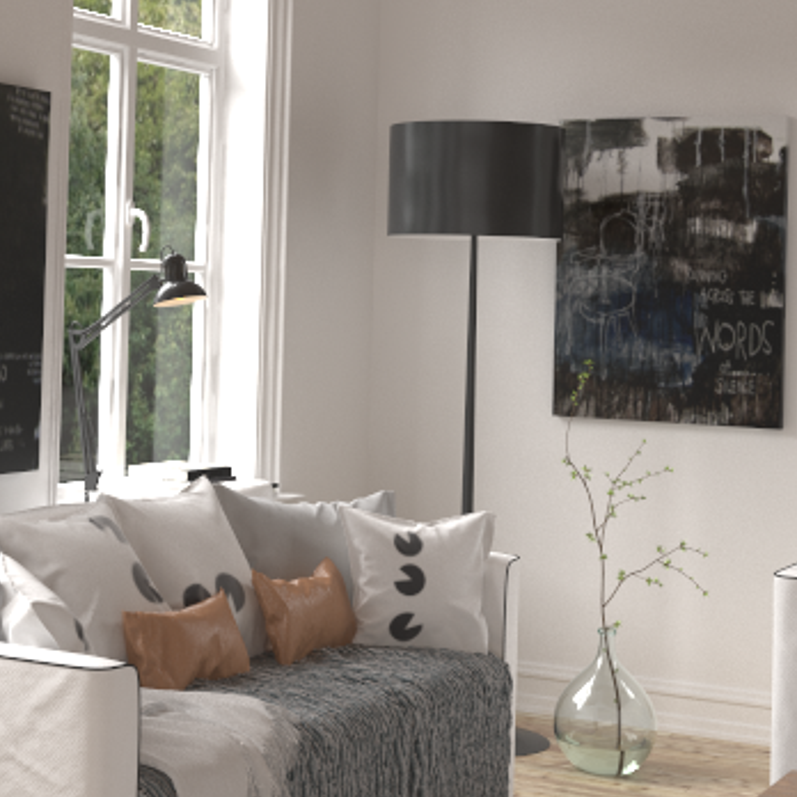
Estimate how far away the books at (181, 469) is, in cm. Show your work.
Endpoints: (128, 472), (233, 472)
Real size ≈ 29.2 cm
Apparent size = 233 - 128 = 105 px
Focal length ≈ 2030 px
Depth = focal length · real size / apparent size = 2030 · 29.2 / 105 = 564.5 cm
